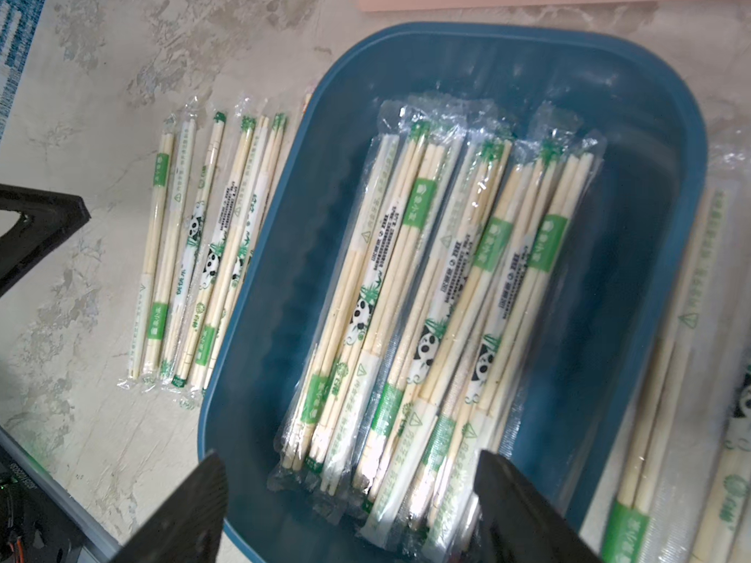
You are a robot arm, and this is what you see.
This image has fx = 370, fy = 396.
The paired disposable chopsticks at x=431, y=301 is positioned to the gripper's right.
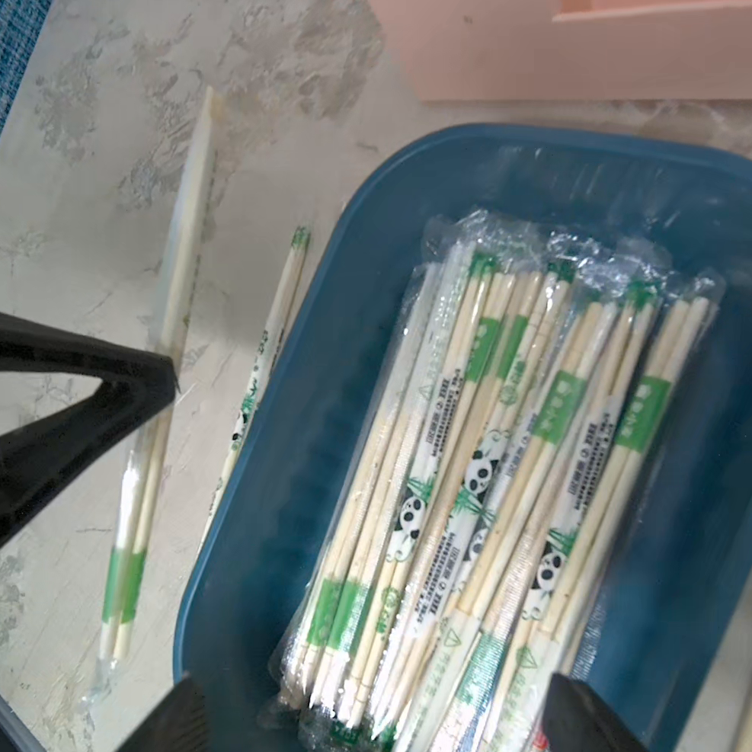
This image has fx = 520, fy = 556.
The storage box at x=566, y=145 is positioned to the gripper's right.
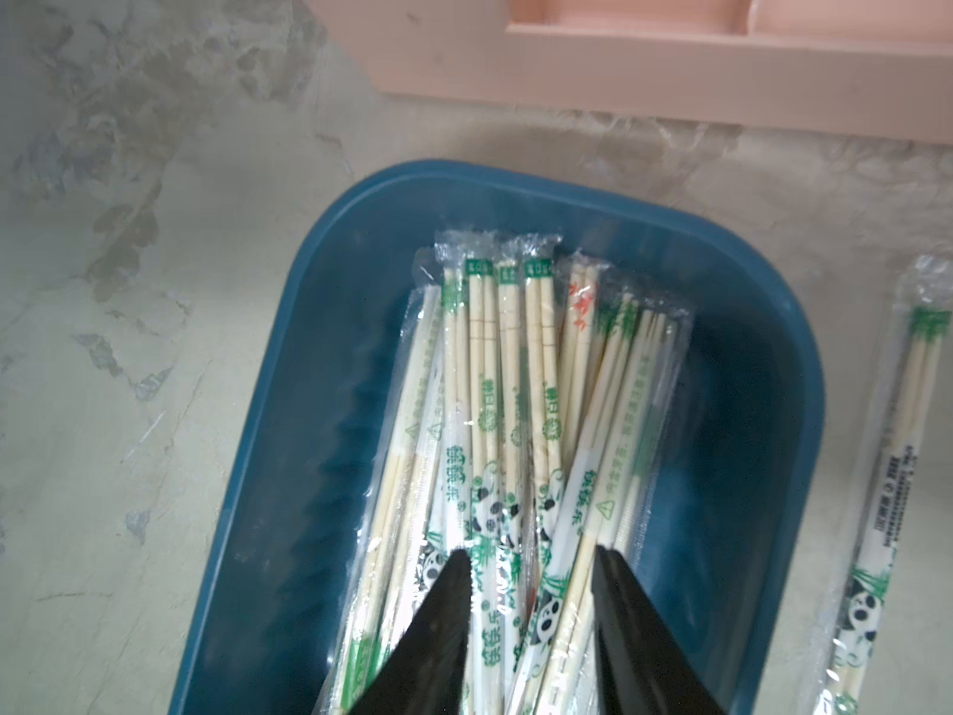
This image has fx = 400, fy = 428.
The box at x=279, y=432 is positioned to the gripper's left.
